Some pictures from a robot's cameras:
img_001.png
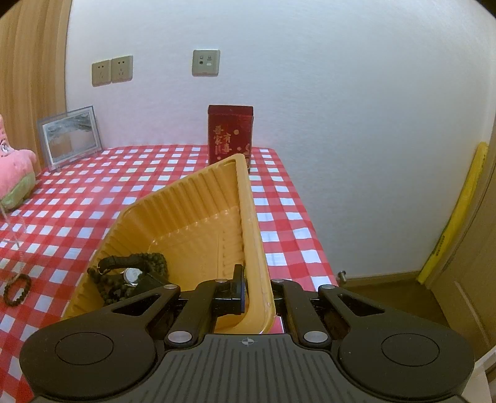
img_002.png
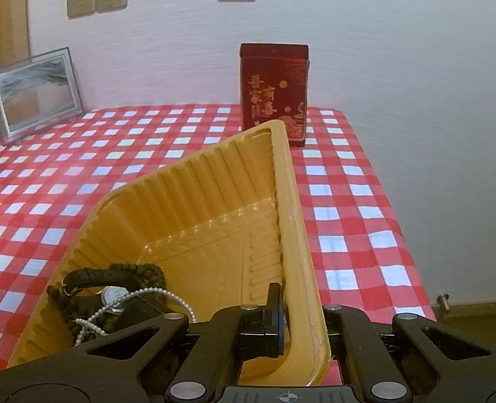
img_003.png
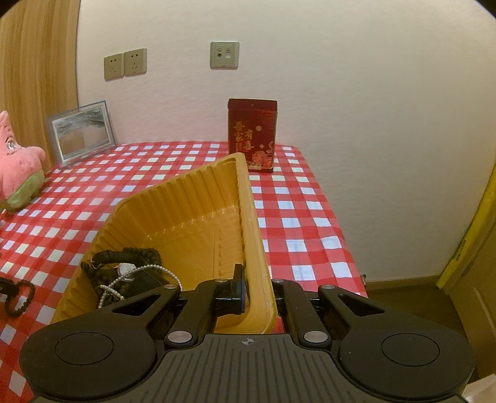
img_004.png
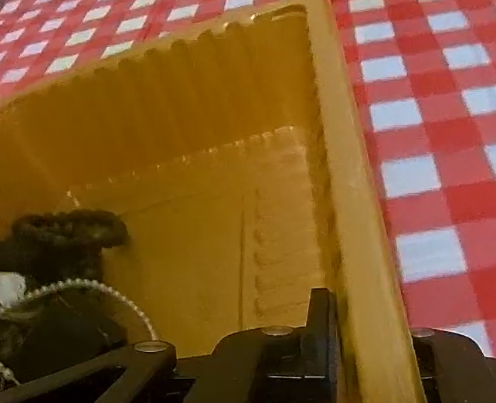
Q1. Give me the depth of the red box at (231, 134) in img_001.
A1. 51.3 centimeters

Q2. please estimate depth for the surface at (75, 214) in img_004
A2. 25.4 centimeters

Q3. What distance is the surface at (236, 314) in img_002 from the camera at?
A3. 9.7 centimeters

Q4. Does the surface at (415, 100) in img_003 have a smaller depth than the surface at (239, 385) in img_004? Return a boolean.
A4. false

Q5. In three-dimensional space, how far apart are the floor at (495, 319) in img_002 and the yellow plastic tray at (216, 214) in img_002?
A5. 133.5 centimeters

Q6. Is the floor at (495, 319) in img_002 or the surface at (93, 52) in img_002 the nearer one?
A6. the surface at (93, 52) in img_002

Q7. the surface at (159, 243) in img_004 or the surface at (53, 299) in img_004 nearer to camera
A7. the surface at (53, 299) in img_004

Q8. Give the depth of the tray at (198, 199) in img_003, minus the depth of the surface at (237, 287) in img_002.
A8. 7.7 centimeters

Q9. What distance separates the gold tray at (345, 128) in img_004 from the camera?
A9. 17.5 centimeters

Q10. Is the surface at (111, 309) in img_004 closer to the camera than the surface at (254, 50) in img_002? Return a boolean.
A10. true

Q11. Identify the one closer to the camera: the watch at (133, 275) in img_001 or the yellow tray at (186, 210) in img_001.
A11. the watch

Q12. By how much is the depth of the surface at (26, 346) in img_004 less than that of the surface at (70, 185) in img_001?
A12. 28.5 centimeters

